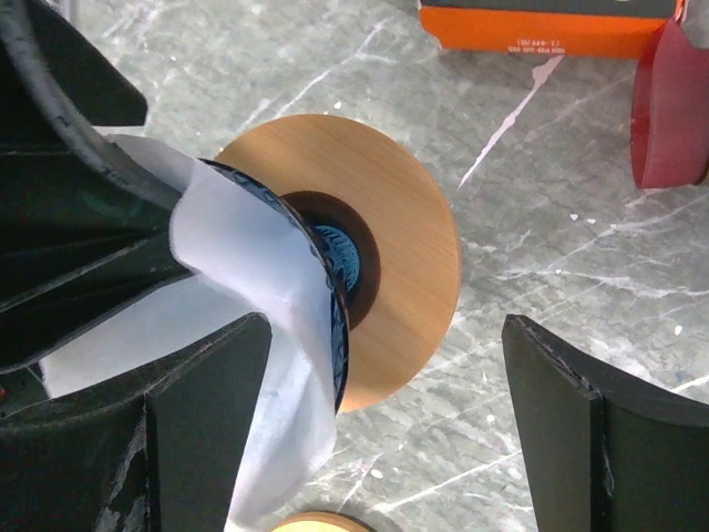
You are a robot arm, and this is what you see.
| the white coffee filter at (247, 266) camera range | 12.1 cm |
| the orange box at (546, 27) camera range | 24.4 cm |
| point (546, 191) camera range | 29.3 cm |
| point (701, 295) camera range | 26.8 cm |
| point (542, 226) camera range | 29.6 cm |
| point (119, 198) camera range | 12.9 cm |
